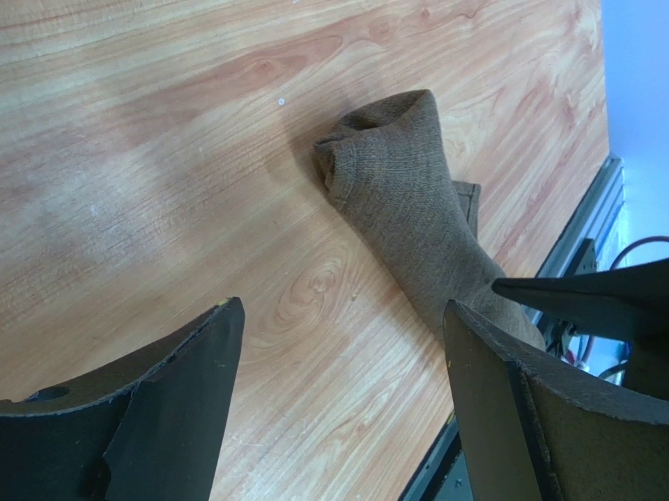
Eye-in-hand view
The gap from the gripper tips to the napkin @ (405, 198) is around four inches.
